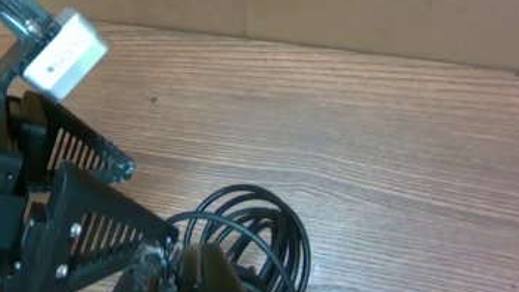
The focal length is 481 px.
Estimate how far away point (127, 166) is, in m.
0.332
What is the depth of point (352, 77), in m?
0.534
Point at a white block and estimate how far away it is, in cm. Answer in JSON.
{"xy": [62, 50], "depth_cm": 23.2}
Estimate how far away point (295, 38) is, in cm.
55.5
